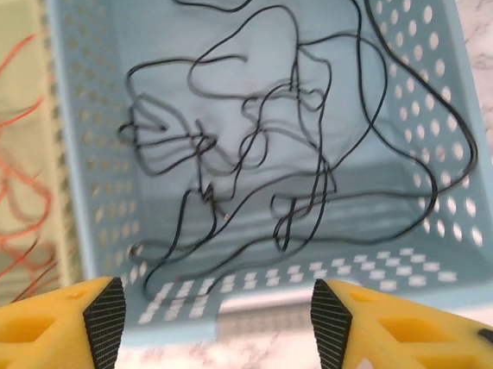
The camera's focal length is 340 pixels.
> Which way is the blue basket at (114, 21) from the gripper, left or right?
left
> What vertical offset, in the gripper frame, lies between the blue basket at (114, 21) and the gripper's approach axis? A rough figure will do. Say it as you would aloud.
up two inches
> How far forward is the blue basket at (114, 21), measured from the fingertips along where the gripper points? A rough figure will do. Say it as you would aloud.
nine inches
